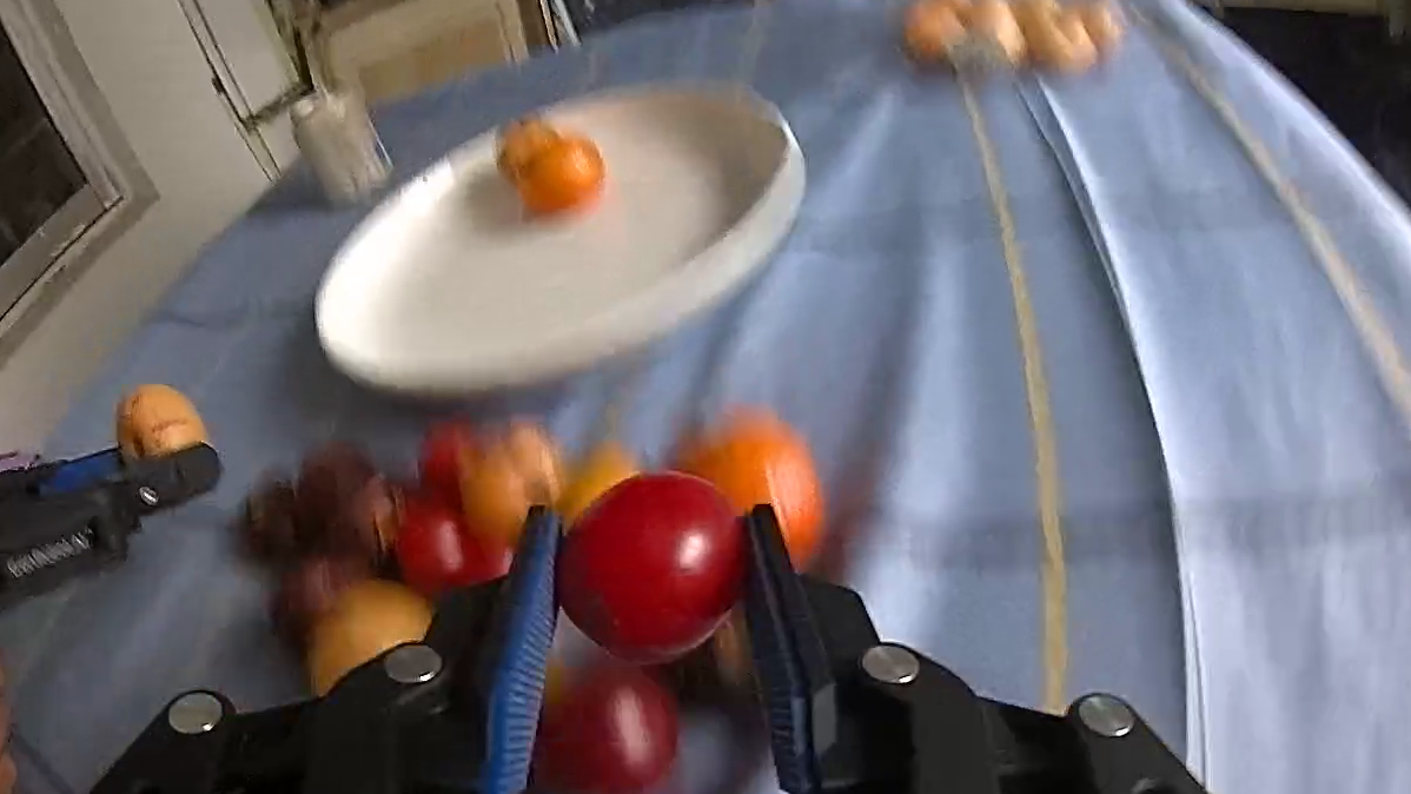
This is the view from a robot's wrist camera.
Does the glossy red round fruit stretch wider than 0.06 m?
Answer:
nope
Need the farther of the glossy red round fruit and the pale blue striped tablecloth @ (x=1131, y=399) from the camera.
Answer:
the pale blue striped tablecloth
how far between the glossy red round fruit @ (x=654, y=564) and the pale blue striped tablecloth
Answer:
0.188 m
